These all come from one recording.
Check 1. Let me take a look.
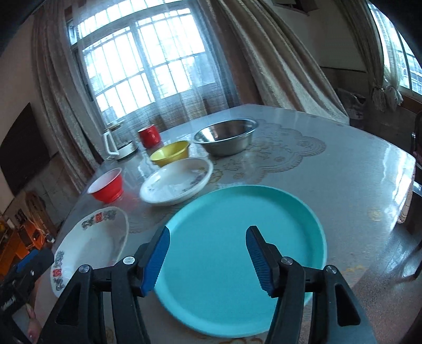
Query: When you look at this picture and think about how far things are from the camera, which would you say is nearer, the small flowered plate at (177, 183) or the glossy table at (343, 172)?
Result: glossy table
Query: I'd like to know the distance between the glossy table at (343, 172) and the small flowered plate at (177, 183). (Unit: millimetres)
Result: 331
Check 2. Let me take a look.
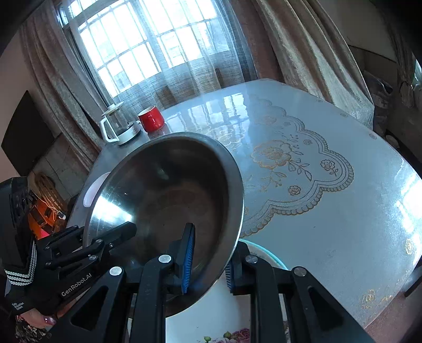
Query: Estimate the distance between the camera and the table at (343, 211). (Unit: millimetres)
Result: 177
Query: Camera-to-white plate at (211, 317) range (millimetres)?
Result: 144
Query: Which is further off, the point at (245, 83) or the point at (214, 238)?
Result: point at (245, 83)
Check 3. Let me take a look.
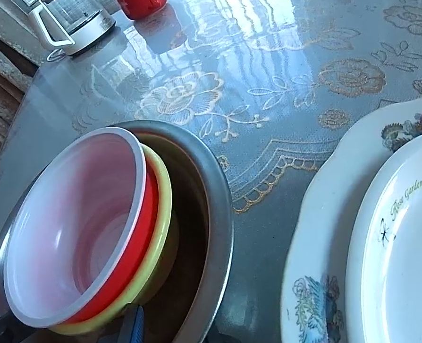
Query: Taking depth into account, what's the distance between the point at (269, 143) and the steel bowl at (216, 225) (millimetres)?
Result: 107
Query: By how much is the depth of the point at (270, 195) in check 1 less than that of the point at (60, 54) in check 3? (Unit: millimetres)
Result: 397
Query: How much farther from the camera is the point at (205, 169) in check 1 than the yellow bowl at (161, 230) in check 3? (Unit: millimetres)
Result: 213
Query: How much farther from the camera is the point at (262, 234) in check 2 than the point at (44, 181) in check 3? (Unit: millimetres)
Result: 45
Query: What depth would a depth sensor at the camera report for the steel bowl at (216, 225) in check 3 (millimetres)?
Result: 108
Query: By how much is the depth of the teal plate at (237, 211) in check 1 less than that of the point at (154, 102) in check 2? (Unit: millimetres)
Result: 735
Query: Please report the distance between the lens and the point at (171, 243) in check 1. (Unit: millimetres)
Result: 206
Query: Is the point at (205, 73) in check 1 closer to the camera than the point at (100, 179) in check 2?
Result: No.
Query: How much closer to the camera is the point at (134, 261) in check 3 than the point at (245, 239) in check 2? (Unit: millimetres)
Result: 106
